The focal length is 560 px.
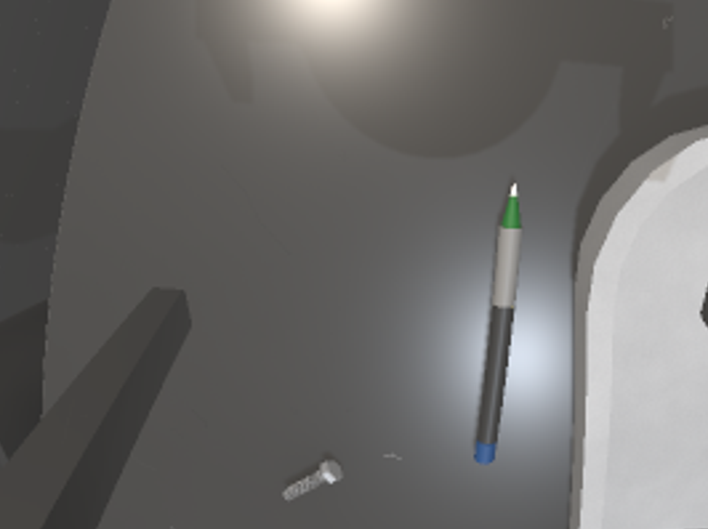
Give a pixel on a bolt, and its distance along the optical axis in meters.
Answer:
[315,479], 0.200 meters

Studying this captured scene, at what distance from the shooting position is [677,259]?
0.154m

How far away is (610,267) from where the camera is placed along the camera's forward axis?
141 mm

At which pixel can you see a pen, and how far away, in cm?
(499,330), 16.7 cm

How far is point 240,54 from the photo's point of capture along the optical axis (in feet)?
0.541

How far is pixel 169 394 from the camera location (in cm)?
21.0

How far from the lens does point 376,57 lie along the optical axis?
0.157 m

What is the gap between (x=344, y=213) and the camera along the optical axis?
0.568 feet

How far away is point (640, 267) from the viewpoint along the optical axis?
157mm

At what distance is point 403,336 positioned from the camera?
7.14 inches
